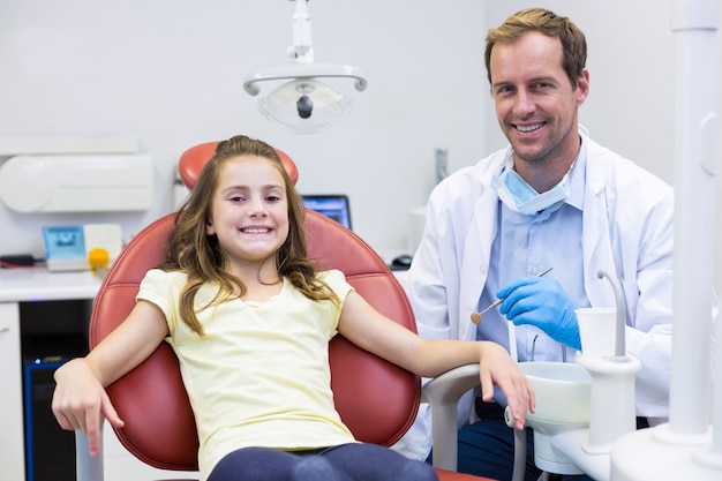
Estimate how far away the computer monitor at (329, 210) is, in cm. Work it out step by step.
Opposite edges: (301, 196), (351, 221)
Actual size: about 17.6 cm
Size in the image = sqrt((351 - 301)^2 + (221 - 196)^2) = 56 px
Focal length: about 970 px
Depth = focal length * actual size / size in the image = 970 * 17.6 / 56 = 304.9 cm
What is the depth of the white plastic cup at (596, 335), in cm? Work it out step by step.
Opposite edges: (596, 307), (596, 357)
Actual size: about 7.2 cm
Size in the image = 357 - 307 = 50 px
Depth = focal length * actual size / size in the image = 970 * 7.2 / 50 = 139.7 cm
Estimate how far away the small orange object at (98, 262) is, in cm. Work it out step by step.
Opposite edges: (99, 247), (99, 276)
Actual size: about 8.2 cm
Size in the image = 276 - 247 = 29 px
Depth = focal length * actual size / size in the image = 970 * 8.2 / 29 = 274.3 cm
